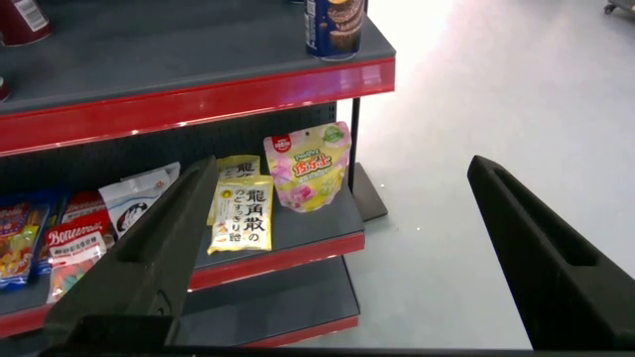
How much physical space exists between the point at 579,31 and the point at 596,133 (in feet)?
3.30

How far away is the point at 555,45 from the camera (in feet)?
7.07

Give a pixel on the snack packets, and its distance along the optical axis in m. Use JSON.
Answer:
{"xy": [243, 214], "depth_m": 0.736}

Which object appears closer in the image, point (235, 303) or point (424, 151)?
point (235, 303)

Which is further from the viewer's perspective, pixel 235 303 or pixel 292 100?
pixel 235 303

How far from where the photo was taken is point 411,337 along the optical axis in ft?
3.75

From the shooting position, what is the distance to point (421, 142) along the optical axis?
167.3cm

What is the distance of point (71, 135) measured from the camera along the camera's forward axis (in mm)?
349

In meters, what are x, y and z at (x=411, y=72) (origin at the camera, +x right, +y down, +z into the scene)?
(0.584, -0.655, 1.993)

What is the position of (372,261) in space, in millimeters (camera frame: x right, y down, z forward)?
(226, 326, 1304)

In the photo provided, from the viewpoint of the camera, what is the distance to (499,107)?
182.3cm

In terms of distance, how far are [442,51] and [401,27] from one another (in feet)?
1.16

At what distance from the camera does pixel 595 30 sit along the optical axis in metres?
2.25

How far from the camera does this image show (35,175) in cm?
76.3

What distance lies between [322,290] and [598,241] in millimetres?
1182

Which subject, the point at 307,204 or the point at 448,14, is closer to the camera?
the point at 307,204

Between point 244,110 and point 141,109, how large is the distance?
109mm

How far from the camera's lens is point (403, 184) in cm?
152.0
